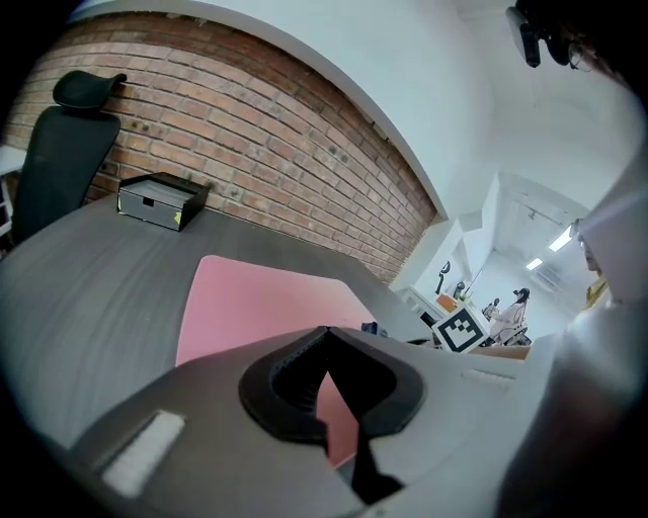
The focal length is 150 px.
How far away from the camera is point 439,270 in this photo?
1402 mm

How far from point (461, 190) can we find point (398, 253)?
0.774 meters

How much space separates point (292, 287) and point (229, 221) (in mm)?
378

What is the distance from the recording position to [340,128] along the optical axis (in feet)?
1.822

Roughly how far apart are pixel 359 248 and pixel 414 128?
739 mm

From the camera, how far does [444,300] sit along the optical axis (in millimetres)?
1101

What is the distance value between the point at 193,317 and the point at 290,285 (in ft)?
0.739

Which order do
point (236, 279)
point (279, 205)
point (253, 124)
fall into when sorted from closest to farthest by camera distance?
point (236, 279) → point (253, 124) → point (279, 205)

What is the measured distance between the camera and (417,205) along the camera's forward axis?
1035 millimetres

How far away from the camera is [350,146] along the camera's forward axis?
61.7 centimetres

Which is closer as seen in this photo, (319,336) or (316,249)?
(319,336)

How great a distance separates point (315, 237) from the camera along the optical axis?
2.590 ft

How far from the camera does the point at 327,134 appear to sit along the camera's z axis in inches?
21.58

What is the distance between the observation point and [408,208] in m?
1.004

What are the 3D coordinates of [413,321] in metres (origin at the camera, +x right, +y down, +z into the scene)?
(0.369, 0.272, 0.561)

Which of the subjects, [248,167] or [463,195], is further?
[463,195]

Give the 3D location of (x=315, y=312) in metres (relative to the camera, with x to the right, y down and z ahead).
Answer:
(-0.023, 0.126, 0.332)
